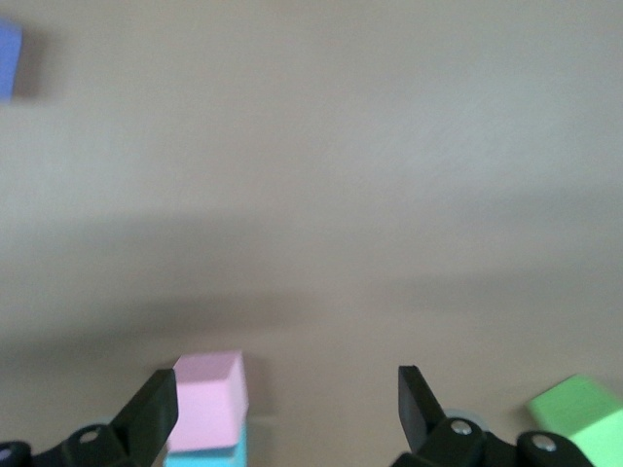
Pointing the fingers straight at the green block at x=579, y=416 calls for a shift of 265 mm to the right and 134 mm down.
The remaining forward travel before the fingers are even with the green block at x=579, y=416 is 174 mm.
